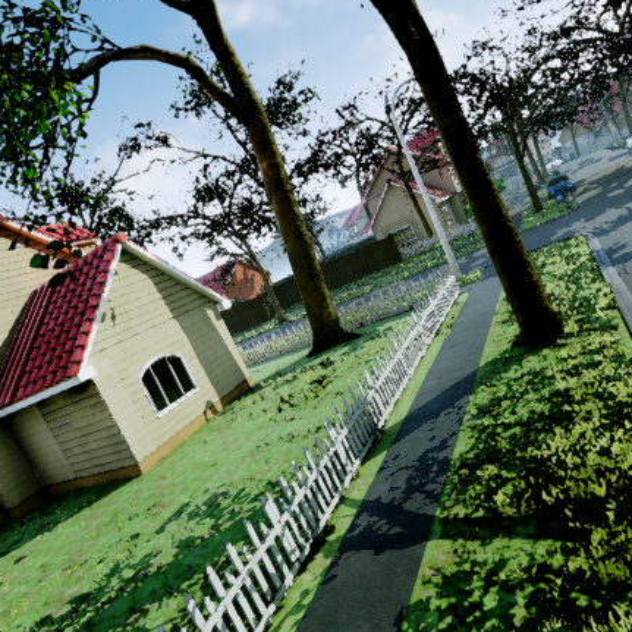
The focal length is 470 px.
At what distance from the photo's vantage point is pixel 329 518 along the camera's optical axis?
22.4 feet

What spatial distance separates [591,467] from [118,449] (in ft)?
38.2

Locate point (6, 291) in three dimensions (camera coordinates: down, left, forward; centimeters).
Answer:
(-86, 1093, 1625)

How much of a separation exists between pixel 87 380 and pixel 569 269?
14583mm

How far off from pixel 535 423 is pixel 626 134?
8382 centimetres

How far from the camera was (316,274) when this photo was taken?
18127 millimetres

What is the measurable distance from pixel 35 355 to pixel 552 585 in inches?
572

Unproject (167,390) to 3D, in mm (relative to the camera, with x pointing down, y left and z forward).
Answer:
(2363, 4673, 14537)

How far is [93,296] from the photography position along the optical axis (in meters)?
13.3

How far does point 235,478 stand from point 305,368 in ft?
23.8

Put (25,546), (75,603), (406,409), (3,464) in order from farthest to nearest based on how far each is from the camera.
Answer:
1. (3,464)
2. (25,546)
3. (406,409)
4. (75,603)

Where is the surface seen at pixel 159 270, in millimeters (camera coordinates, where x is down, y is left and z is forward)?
(-1526, 5350, 15825)

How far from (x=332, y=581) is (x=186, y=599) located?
184cm

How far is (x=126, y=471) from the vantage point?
1313 centimetres

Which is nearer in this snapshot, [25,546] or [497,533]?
[497,533]

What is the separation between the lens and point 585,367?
8.22 meters

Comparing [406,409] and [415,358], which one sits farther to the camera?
[415,358]

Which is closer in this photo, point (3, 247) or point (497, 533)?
point (497, 533)

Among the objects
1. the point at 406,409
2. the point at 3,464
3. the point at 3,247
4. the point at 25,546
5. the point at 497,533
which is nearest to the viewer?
the point at 497,533

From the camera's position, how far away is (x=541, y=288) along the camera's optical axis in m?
9.97

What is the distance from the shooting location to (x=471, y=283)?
19048mm

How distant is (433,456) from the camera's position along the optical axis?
7.33 m

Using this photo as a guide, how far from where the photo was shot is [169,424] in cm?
1410
